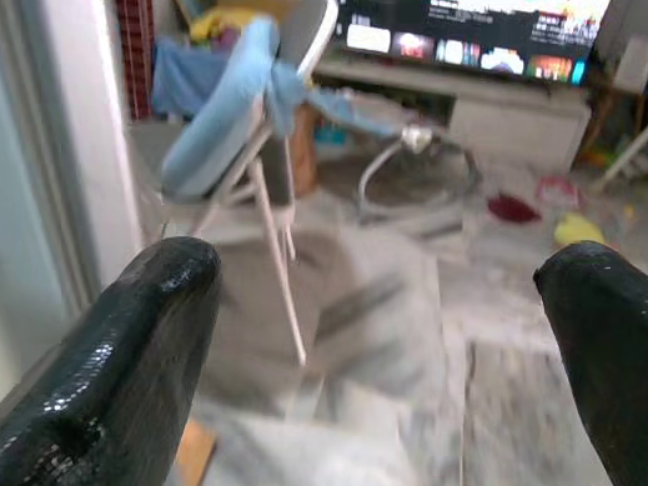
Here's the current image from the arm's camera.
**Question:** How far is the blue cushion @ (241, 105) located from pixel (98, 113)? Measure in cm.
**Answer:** 57.2cm

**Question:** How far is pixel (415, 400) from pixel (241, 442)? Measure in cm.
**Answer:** 37.6cm

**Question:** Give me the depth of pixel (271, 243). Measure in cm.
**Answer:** 95.1cm

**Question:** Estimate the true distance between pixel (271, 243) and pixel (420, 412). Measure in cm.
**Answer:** 48.2cm

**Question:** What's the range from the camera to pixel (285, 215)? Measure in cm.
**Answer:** 95.8cm

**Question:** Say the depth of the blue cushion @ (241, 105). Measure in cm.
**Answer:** 77.4cm

